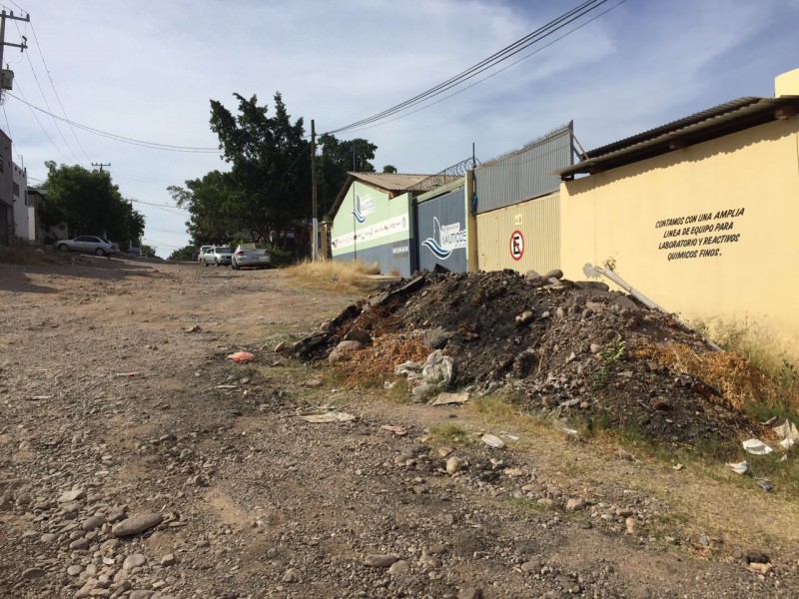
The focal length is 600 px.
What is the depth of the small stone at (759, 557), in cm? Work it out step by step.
Endpoints: (744, 557), (769, 557)
Real size ≈ 14.1 cm
Apparent size = 769 - 744 = 25 px
Distance = focal length · real size / apparent size = 600 · 14.1 / 25 = 338.4 cm
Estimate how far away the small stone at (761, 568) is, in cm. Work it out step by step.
Endpoints: (748, 567), (772, 568)
Real size ≈ 13.1 cm
Apparent size = √((772 - 748)² + (568 - 567)²) = 24 px
Distance = focal length · real size / apparent size = 600 · 13.1 / 24 = 327.5 cm
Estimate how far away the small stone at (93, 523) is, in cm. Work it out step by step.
Endpoints: (81, 528), (105, 518)
Real size ≈ 15.4 cm
Apparent size = √((105 - 81)² + (528 - 518)²) = 26 px
Distance = focal length · real size / apparent size = 600 · 15.4 / 26 = 355.4 cm
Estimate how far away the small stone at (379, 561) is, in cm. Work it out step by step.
Endpoints: (363, 560), (398, 560)
Real size ≈ 19.0 cm
Apparent size = 398 - 363 = 35 px
Distance = focal length · real size / apparent size = 600 · 19.0 / 35 = 325.7 cm
